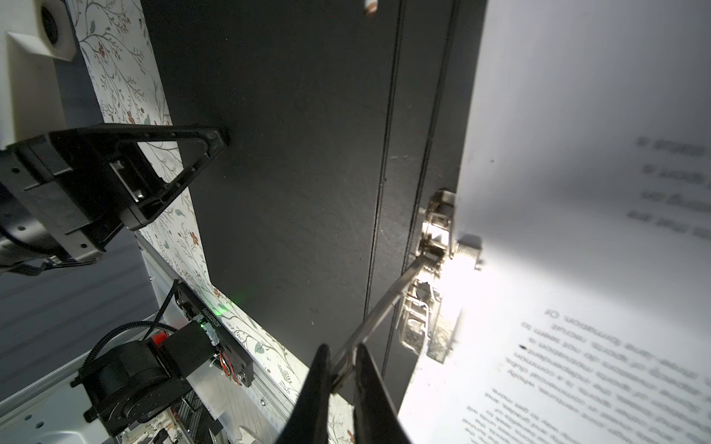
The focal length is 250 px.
**Question:** Which is horizontally closer to the image's right edge, the metal clip near (430, 261) or the files near (577, 269)?
A) the metal clip B) the files
**Answer:** B)

**Question:** Choose false or true: the metal clip near (430, 261) is to the left of the files near (577, 269).
A) false B) true
**Answer:** B)

